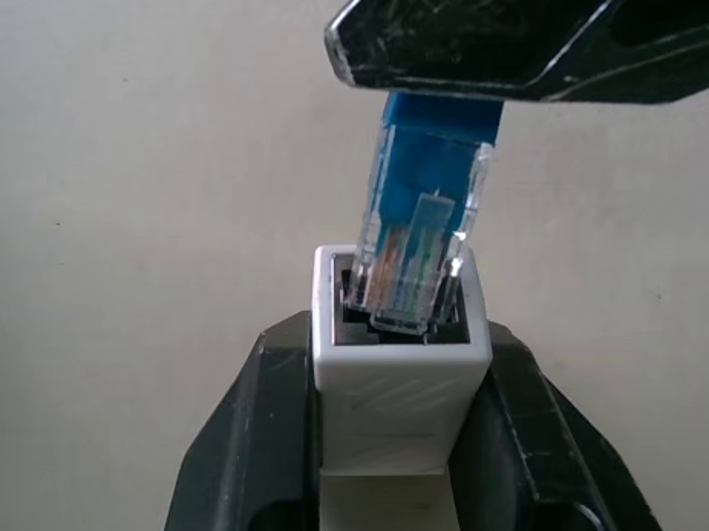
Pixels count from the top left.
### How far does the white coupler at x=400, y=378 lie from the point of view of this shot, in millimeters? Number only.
73

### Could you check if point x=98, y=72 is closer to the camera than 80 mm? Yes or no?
No

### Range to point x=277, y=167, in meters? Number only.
0.13

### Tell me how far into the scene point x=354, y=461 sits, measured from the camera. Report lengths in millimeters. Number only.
85

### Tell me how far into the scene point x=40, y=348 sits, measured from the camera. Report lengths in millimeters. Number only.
104

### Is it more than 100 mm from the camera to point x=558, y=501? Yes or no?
No

